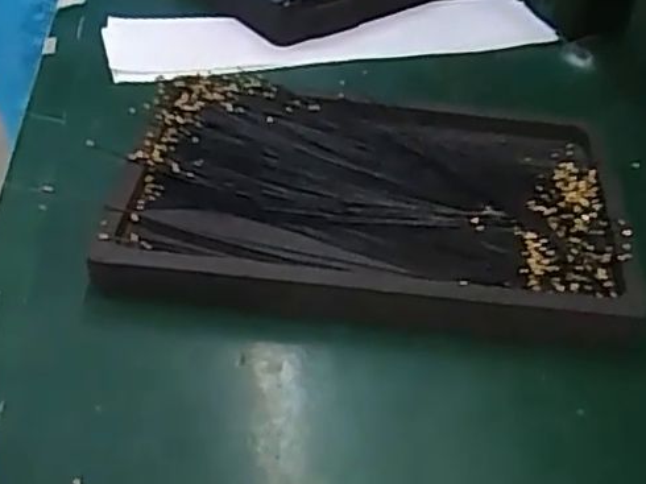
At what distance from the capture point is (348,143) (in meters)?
0.420

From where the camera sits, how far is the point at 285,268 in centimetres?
34.8

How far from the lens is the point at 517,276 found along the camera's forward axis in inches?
13.66

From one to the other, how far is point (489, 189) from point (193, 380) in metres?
0.169

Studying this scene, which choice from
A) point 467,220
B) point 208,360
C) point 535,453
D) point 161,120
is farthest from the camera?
point 161,120

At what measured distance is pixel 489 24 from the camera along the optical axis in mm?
535

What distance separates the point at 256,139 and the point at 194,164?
0.037 meters

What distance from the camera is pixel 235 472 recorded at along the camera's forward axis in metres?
0.298

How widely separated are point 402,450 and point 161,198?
172mm

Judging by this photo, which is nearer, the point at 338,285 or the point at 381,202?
the point at 338,285

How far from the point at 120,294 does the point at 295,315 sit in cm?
7.8

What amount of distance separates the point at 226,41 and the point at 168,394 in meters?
0.287

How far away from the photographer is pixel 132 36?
54.1 cm

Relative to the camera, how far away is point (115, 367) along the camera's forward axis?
0.335 metres

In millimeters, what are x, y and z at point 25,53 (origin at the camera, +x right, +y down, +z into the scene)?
(-324, -206, 884)

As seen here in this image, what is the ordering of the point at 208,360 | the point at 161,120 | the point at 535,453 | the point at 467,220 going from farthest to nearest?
1. the point at 161,120
2. the point at 467,220
3. the point at 208,360
4. the point at 535,453

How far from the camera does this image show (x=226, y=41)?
0.534 m

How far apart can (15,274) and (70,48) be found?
209 mm

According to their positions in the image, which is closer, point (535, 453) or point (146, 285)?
point (535, 453)

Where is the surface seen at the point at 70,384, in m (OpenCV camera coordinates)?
(-0.100, 0.057, 0.326)

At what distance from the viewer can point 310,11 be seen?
0.523m

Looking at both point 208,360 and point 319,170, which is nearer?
point 208,360

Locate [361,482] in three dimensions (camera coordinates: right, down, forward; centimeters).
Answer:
(1.5, 8.9, 29.6)
